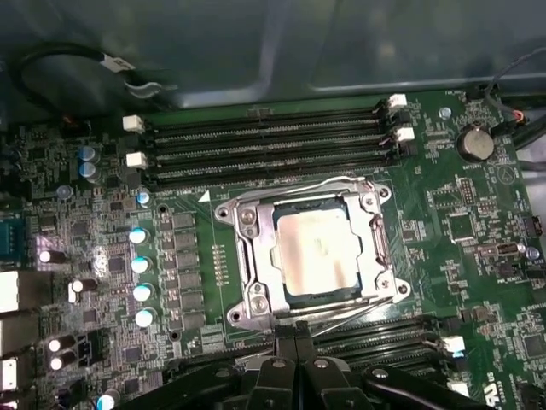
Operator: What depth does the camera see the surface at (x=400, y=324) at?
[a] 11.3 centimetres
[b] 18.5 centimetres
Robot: b
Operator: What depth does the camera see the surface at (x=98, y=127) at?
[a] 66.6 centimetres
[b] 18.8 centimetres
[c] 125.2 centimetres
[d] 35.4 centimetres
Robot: b
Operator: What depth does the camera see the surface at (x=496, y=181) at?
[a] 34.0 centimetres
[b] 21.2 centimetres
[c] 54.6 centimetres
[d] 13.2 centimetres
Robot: b
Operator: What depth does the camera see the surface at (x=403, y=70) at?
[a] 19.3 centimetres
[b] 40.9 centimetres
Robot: a
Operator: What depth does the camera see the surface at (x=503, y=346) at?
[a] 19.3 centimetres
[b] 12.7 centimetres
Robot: a
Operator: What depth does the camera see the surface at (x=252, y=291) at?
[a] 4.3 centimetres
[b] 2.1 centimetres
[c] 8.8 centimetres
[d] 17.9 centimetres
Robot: d
